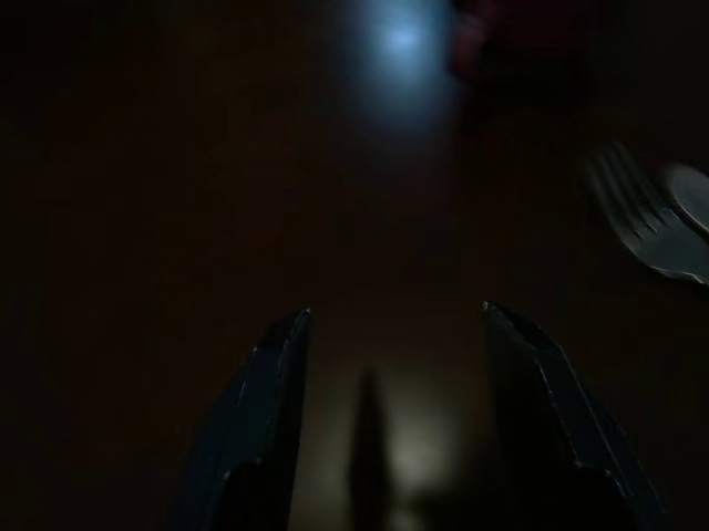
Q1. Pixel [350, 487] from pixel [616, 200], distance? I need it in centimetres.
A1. 14.3

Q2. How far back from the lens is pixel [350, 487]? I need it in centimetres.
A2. 13.2

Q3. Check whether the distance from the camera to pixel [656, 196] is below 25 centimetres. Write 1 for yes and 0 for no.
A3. 1

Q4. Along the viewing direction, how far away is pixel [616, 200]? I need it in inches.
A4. 7.0

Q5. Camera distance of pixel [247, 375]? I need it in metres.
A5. 0.072

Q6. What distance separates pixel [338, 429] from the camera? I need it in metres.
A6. 0.140

